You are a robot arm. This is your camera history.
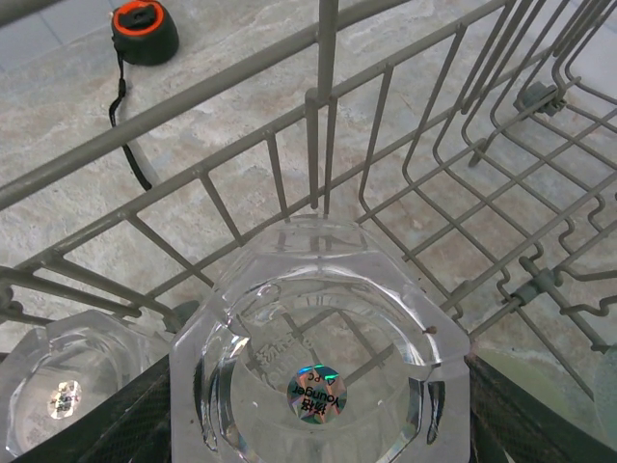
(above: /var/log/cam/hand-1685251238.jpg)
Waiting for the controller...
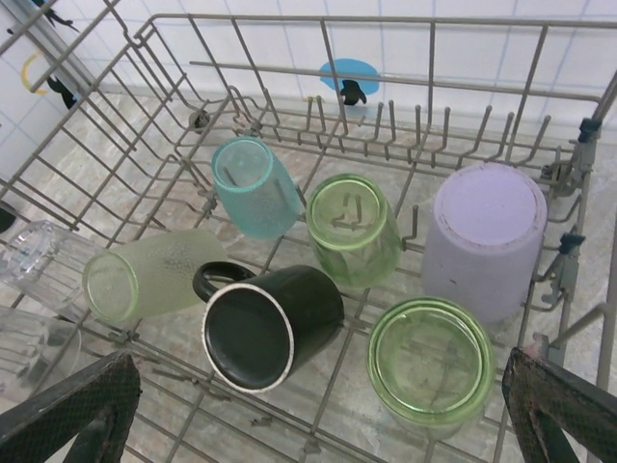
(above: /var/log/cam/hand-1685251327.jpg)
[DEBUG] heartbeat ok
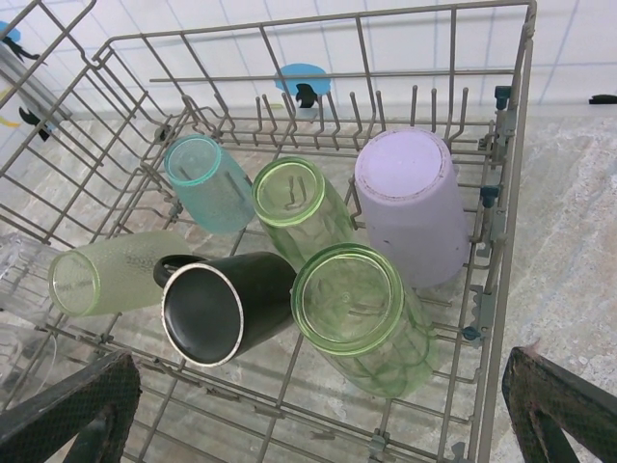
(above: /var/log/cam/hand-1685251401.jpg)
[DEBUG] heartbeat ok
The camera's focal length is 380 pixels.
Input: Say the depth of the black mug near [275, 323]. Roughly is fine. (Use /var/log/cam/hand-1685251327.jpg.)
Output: It's roughly 26 centimetres from the lens.
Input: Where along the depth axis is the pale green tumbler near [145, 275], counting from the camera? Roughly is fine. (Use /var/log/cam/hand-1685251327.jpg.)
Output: I'd estimate 30 centimetres.
